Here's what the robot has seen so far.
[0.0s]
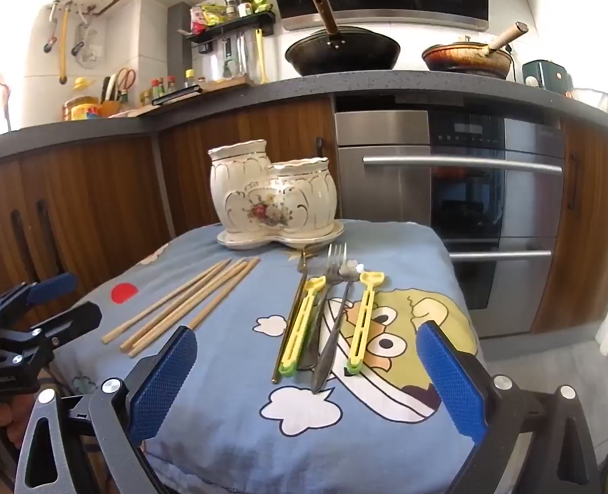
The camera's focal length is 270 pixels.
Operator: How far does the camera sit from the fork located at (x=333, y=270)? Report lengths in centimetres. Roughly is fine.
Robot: 30 cm
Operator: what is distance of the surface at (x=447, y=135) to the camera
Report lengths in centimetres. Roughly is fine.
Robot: 49 cm
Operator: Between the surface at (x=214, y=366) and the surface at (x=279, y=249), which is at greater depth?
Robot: the surface at (x=279, y=249)
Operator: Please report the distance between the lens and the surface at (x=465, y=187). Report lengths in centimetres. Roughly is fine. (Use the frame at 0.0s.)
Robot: 52 cm
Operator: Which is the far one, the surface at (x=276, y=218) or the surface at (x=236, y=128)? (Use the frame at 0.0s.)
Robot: the surface at (x=236, y=128)
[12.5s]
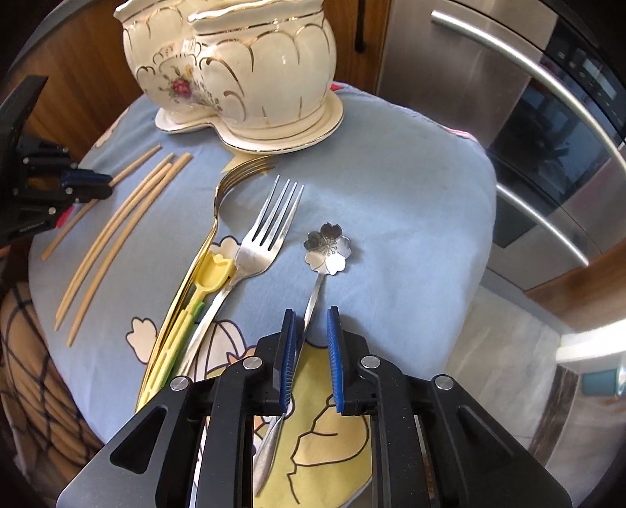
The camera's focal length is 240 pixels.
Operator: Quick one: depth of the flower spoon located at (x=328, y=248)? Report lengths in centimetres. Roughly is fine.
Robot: 14 cm
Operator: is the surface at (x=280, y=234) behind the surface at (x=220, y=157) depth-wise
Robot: no
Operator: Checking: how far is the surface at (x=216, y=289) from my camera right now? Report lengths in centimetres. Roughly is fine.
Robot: 13 cm
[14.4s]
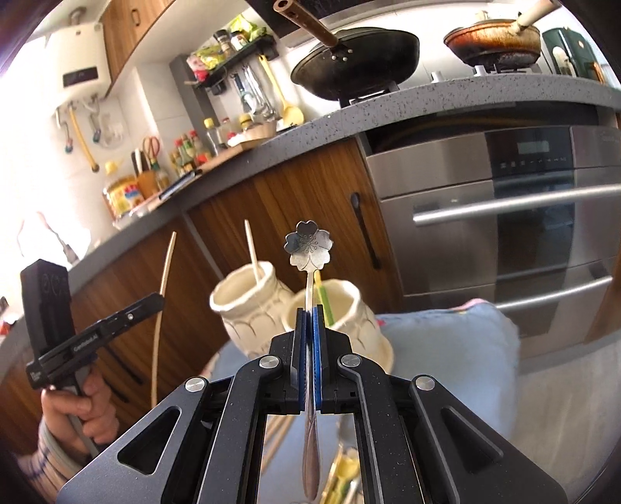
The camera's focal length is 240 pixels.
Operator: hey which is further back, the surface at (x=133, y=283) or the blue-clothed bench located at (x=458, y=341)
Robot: the surface at (x=133, y=283)
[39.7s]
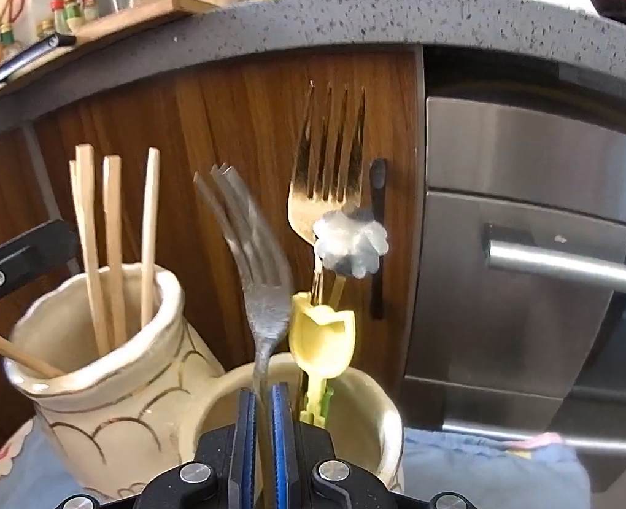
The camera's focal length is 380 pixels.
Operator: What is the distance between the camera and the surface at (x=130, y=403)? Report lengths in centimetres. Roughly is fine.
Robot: 11 cm
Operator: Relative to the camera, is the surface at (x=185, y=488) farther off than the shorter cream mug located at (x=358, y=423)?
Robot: no
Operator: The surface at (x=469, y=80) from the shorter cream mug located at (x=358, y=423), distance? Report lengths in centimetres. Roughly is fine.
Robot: 27 cm
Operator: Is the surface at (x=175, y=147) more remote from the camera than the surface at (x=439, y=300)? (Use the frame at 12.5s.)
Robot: yes
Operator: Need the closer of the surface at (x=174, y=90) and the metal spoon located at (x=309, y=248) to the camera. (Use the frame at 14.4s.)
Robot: the metal spoon located at (x=309, y=248)
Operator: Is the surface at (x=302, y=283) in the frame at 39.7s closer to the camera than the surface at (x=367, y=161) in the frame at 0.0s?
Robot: yes
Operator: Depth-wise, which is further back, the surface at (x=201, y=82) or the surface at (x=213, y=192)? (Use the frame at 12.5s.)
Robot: the surface at (x=213, y=192)
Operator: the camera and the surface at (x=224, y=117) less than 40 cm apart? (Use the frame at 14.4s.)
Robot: no
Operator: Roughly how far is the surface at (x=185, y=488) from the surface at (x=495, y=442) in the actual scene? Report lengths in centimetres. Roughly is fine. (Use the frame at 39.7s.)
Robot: 25 cm
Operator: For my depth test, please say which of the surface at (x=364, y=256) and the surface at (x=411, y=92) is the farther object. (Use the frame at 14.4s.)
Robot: the surface at (x=364, y=256)
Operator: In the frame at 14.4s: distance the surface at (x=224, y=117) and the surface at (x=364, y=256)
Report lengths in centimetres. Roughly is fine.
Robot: 98 cm
